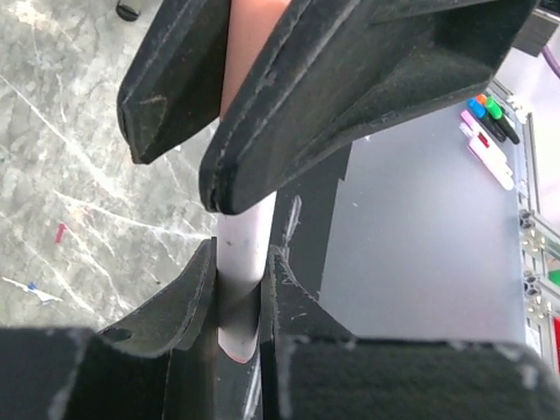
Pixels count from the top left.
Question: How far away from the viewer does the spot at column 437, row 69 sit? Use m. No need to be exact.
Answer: 0.10m

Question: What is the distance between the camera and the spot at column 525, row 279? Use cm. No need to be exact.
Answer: 73cm

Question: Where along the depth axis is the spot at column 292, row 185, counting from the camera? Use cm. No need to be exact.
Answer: 50cm

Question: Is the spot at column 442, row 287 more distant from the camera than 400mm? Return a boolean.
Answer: true

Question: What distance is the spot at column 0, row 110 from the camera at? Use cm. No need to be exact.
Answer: 35cm

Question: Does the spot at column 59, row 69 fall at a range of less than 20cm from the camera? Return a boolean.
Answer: false

